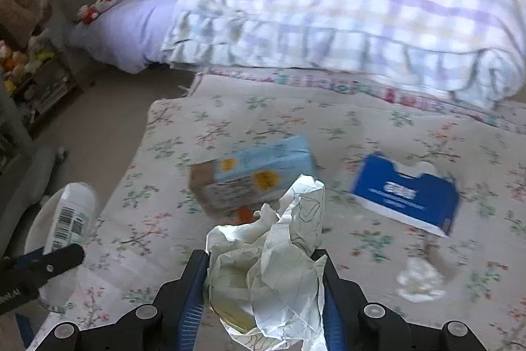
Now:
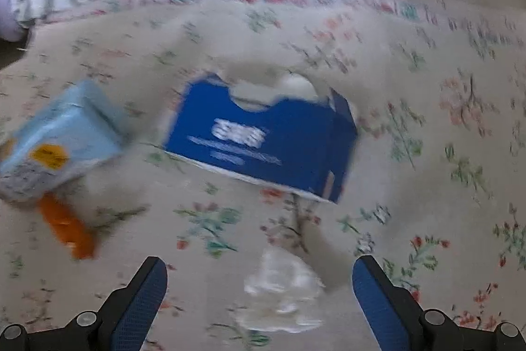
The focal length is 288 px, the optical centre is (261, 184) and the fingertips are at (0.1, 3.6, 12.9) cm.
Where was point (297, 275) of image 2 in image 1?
[429, 271]
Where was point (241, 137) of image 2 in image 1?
[402, 193]
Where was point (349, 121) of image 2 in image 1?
[456, 191]
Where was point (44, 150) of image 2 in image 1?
[264, 174]
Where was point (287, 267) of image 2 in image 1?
[424, 267]
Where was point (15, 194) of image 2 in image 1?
[217, 200]
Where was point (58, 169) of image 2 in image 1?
[263, 191]
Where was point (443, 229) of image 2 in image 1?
[504, 259]
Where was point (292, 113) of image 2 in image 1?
[430, 183]
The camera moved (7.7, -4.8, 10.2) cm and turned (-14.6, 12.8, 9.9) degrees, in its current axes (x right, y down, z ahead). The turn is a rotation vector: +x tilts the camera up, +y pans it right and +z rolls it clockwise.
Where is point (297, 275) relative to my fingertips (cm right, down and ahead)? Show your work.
Same point in image 1: (429, 271)
Lens distortion: too large to triangulate
Depth ≈ 13.2 cm
Right of the camera = (x − centre x) × depth ÷ focal length = (297 − 261) × 13.2 ÷ 288 = 1.6 cm
Down from the camera = (y − centre y) × depth ÷ focal length = (275 − 184) × 13.2 ÷ 288 = 4.2 cm
Offset = (right, down, depth) − fingertips = (1.6, 4.2, 13.2) − (0.1, 3.6, 12.9) = (1.5, 0.6, 0.3) cm
Between the fingers? yes
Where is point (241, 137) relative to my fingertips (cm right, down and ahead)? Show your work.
Same point in image 1: (402, 193)
Lens distortion: too large to triangulate
Depth ≈ 15.1 cm
Right of the camera = (x − centre x) × depth ÷ focal length = (241 − 261) × 15.1 ÷ 288 = -1.0 cm
Down from the camera = (y − centre y) × depth ÷ focal length = (137 − 184) × 15.1 ÷ 288 = -2.5 cm
Offset = (right, down, depth) − fingertips = (-1.0, -2.5, 15.1) − (0.1, 3.6, 12.9) = (-1.1, -6.1, 2.2) cm
Between the fingers? no
